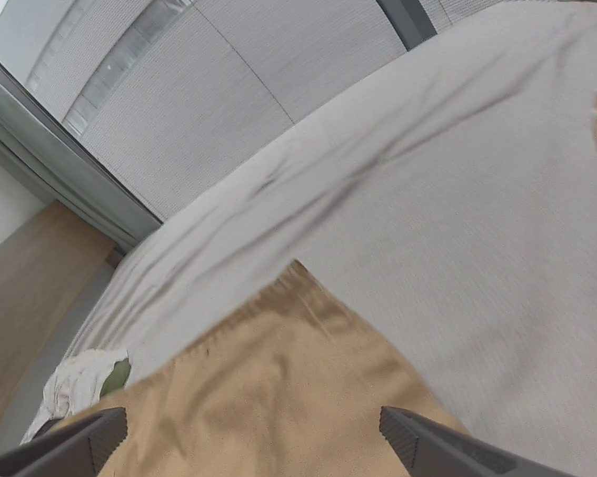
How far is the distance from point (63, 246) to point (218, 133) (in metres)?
0.85

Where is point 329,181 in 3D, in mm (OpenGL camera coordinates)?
(47, 85, -408)

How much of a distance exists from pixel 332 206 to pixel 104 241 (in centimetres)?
127.5

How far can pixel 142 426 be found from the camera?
0.20 meters

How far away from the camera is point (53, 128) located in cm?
91.4

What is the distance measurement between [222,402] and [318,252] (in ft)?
0.59

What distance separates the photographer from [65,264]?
35.54 inches

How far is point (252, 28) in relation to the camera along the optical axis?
88.2 centimetres

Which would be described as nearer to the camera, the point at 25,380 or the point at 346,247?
the point at 346,247

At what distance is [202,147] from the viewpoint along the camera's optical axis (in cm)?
109.5

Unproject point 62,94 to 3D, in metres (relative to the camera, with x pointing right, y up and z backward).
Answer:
(-1.038, 0.712, -0.901)

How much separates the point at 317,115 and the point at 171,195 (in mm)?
761

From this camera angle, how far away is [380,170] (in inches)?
13.65

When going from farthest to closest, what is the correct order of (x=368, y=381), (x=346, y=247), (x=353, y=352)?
(x=346, y=247), (x=353, y=352), (x=368, y=381)

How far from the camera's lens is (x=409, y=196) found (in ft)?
0.91

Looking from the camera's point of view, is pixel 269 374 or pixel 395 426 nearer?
pixel 395 426

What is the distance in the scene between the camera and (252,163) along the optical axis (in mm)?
863

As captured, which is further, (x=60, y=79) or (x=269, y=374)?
(x=60, y=79)

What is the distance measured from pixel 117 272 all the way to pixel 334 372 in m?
1.21

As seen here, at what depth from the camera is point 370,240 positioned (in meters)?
0.26

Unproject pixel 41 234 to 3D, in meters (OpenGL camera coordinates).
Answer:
(-1.097, 0.054, -0.869)

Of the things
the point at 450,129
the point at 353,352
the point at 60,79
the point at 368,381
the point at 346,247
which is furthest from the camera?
the point at 60,79

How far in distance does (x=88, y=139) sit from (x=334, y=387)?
56.07 inches
